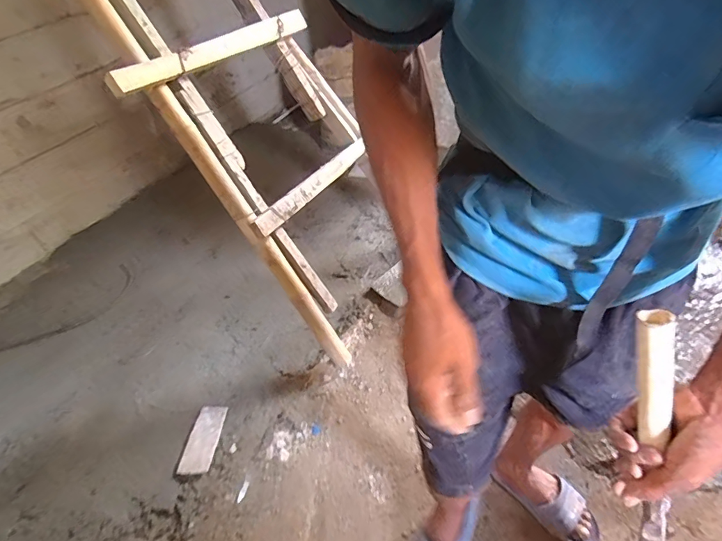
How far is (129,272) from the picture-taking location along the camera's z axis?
1.846 m

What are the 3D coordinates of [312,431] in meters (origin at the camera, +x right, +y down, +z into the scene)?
(-0.140, 0.463, 1.218)

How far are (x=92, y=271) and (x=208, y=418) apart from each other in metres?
1.050

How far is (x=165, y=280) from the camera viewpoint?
1772mm

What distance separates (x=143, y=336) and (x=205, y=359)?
293 mm

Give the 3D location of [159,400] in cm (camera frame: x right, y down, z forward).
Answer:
(-63.6, 41.1, 133.5)

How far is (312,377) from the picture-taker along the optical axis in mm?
1353

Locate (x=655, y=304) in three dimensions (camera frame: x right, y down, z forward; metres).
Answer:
(0.355, 0.042, 0.512)

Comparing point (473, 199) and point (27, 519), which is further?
point (27, 519)

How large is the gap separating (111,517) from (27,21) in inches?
73.15

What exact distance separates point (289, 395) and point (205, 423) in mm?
255

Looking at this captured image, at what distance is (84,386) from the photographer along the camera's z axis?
141.9cm

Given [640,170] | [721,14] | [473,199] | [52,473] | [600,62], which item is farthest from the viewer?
[52,473]

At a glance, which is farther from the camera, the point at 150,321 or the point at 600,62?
the point at 150,321

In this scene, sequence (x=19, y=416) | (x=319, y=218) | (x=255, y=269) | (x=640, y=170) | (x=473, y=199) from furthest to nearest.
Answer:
(x=319, y=218), (x=255, y=269), (x=19, y=416), (x=473, y=199), (x=640, y=170)

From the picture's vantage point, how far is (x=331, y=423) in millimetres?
1233

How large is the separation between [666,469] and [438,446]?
24.7 cm

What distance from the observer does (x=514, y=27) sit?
0.201 metres

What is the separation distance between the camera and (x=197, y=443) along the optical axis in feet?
3.956

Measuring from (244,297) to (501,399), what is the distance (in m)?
1.304

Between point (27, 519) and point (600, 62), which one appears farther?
point (27, 519)

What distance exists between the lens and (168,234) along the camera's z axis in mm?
2039

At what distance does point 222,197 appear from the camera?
110.5cm
